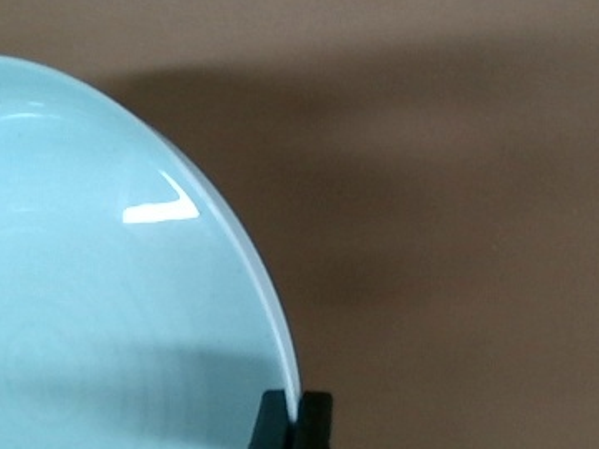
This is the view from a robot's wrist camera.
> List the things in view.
light blue plate, black gripper fingertips, brown surface
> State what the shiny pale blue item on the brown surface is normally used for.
serving or holding food
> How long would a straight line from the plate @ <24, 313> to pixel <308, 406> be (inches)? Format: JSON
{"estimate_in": 4.3}
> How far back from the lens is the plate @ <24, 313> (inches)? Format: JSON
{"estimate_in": 8.3}
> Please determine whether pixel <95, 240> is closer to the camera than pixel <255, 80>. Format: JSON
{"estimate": true}
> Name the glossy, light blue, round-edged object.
a plate
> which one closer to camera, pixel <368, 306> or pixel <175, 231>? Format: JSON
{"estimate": "pixel <175, 231>"}
